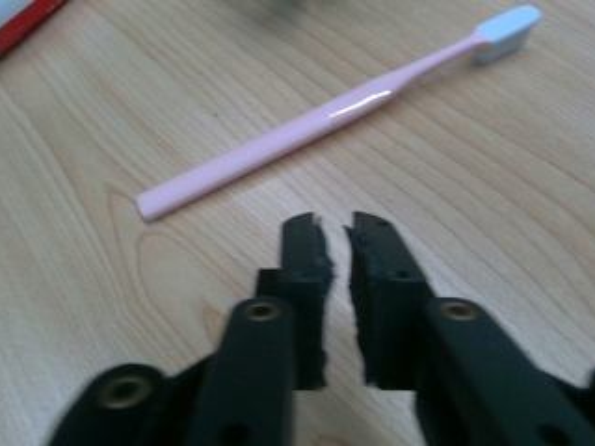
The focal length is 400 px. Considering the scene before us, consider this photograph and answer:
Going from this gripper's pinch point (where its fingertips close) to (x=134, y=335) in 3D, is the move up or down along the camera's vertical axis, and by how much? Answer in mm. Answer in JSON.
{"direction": "down", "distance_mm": 32}

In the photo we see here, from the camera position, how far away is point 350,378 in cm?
13.0

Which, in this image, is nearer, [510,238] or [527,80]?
[510,238]

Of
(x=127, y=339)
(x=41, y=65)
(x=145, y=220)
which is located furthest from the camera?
(x=41, y=65)

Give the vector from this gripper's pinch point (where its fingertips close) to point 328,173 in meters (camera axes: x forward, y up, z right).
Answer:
(0.053, 0.029, 0.003)

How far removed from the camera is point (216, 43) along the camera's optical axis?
0.207 meters

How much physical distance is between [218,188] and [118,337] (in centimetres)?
6.8

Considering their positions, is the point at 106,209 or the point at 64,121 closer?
the point at 106,209

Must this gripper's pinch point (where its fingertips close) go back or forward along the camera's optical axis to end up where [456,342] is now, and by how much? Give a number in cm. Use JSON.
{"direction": "back", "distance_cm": 4.9}

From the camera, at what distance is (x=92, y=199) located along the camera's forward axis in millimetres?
172

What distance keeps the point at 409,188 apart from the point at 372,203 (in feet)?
0.052

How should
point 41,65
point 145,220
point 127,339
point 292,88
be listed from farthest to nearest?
point 41,65 → point 292,88 → point 145,220 → point 127,339

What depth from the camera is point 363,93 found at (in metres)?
0.168

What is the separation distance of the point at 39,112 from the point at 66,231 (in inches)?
2.93

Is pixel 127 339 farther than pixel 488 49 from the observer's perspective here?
No

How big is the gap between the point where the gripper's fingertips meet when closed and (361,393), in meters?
0.050

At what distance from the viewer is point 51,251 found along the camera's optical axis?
163 mm

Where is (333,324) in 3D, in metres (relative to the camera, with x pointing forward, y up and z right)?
(0.135, -0.034, 0.012)

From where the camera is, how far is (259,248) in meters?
0.154

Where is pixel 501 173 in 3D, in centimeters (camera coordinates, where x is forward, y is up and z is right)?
(15.6, 1.9, 7.9)

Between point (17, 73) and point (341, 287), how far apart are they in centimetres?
21.0

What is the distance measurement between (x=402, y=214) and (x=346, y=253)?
0.096 feet

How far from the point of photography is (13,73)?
0.705 feet

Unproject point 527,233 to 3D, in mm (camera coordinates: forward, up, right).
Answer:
(145, -4, 83)

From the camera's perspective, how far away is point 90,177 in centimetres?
17.8

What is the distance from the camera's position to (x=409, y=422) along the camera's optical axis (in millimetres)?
123

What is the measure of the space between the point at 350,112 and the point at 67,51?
0.533 feet
